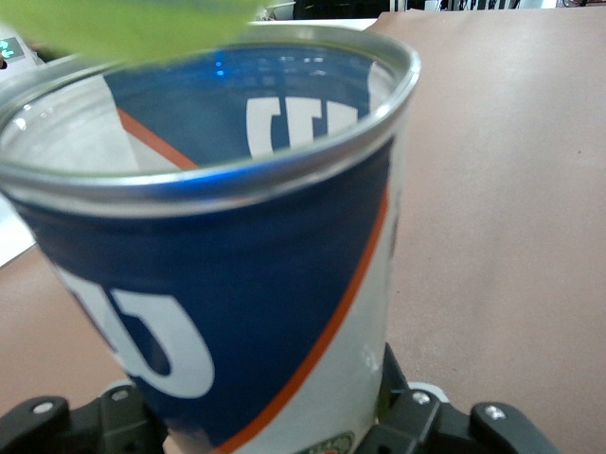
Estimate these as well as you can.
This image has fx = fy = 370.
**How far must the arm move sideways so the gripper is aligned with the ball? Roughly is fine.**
0.05m left

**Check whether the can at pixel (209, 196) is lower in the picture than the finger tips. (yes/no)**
No

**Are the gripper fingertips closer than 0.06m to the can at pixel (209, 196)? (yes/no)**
No

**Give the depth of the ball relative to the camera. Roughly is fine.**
0.10m

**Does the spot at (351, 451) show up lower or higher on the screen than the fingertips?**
Lower

